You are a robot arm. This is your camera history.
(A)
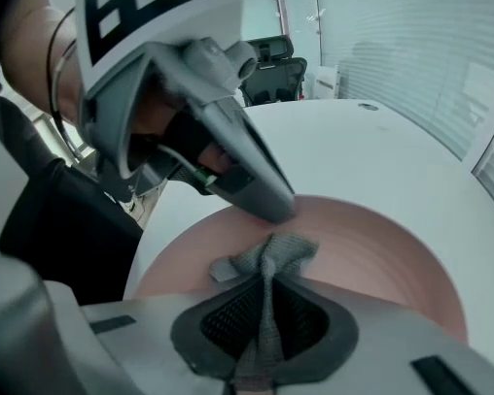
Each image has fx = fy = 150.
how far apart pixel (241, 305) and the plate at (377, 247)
10.8 centimetres

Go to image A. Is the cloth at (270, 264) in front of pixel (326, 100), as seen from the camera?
yes

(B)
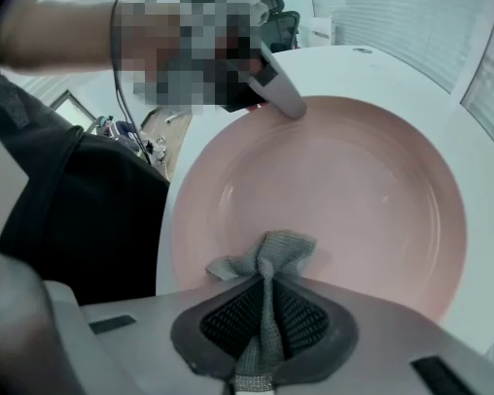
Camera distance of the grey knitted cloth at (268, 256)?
11.4 centimetres

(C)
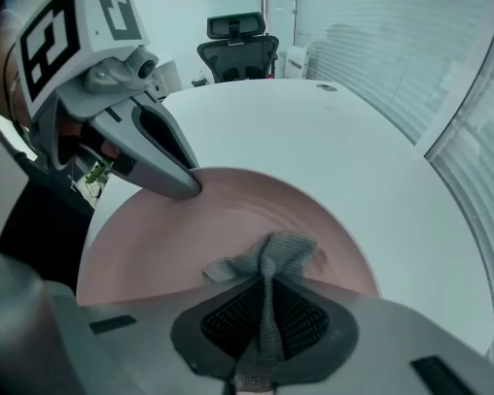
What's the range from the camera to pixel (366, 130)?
21.3 centimetres

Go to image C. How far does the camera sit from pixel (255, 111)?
27.9 centimetres

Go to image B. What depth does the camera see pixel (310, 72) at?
24.6 centimetres

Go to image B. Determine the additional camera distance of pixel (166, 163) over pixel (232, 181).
157.7 centimetres

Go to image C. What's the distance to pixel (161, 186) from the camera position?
11.7 centimetres

